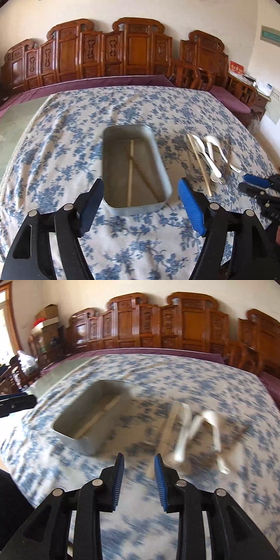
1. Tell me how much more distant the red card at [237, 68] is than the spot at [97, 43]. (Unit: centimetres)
23.8 cm.
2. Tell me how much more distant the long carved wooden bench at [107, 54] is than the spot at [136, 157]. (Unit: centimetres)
73.8 cm.
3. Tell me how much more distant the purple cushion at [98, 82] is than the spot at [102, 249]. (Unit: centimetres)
83.9 cm.
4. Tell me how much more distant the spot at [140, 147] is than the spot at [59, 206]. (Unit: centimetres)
13.8 cm.
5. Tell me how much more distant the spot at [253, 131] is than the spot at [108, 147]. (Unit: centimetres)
99.9 cm.
